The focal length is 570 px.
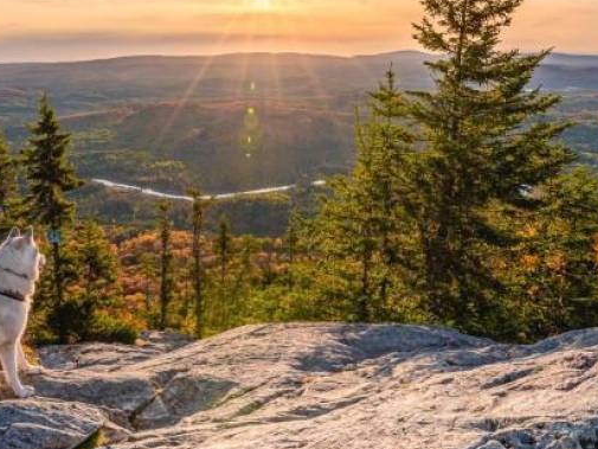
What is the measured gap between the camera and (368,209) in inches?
732

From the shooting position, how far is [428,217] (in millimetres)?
18610

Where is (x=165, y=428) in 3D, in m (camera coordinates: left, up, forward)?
(1.41, -2.11, 5.95)

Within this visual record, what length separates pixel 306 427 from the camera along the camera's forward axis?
4571 mm

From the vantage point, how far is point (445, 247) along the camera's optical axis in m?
18.6

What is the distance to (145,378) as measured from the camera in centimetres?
713

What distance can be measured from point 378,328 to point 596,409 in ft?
19.5

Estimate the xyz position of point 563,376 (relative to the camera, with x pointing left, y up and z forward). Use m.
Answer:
(-1.98, -1.14, 4.62)

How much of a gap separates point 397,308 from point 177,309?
3100 cm

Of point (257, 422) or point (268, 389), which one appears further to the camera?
point (268, 389)

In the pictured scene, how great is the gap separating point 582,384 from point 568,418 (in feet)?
2.42

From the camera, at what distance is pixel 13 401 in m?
5.53

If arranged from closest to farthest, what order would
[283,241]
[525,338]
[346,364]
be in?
1. [346,364]
2. [525,338]
3. [283,241]

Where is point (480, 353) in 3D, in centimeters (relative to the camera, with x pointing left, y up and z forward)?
(-217, -155, 731)

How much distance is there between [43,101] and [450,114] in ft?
54.1

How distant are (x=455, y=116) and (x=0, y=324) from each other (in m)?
16.2

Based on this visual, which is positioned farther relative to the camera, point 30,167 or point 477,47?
point 30,167

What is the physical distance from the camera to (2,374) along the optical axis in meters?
6.27

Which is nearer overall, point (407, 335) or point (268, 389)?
point (268, 389)

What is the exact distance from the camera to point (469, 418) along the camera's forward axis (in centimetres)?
399

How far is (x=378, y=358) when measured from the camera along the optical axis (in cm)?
790

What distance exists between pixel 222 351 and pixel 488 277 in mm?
12085

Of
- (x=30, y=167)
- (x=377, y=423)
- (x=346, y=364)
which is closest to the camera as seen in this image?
(x=377, y=423)
